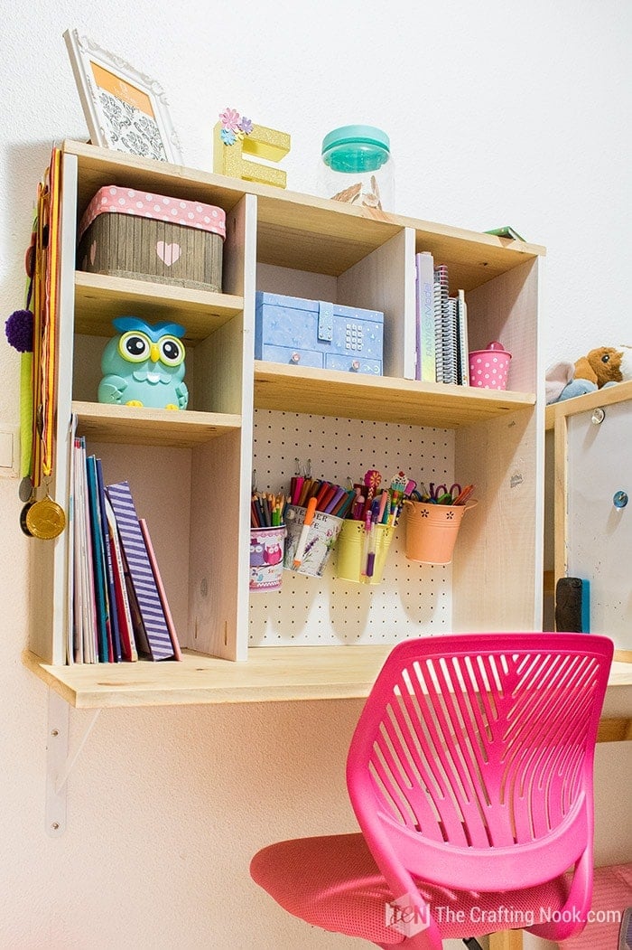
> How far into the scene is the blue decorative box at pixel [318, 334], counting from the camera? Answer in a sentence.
The camera is separated from the blue decorative box at pixel [318, 334] by 2.1m.
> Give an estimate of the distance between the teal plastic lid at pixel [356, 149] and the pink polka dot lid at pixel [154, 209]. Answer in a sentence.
The distance of the teal plastic lid at pixel [356, 149] from the pink polka dot lid at pixel [154, 209] is about 0.4m.
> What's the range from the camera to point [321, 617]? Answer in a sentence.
Relative to the camera, point [321, 617] sits at a depth of 2.2m.
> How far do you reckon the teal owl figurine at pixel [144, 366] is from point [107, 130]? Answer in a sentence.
Measured point to point, the teal owl figurine at pixel [144, 366] and point [107, 130] are 0.4m apart.
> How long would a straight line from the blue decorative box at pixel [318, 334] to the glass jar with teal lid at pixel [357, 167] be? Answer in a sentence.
The Euclidean distance from the blue decorative box at pixel [318, 334] to the glass jar with teal lid at pixel [357, 167] measures 0.3m.
